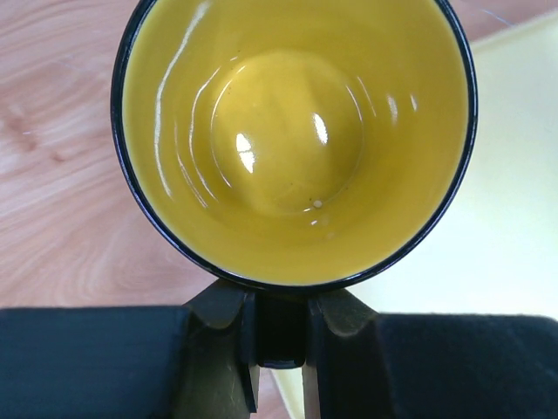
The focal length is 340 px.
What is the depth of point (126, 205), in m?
0.23
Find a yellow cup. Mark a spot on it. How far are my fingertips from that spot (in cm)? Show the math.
Where the fingertips would meet: pixel (282, 255), depth: about 14.9 cm
Yellow cup: pixel (295, 134), depth: about 12.8 cm
Forward = object depth - fingertip depth = 12.8 - 14.9 = -2.1 cm
Right of the fingertips: about 0.5 cm
Down from the fingertips: about -4.8 cm
Straight-line distance = sqrt(forward^2 + right^2 + down^2) = sqrt((-2.1)^2 + 0.5^2 + (-4.8)^2) = 5.3 cm
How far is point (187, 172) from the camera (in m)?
0.11
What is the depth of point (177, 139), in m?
0.10
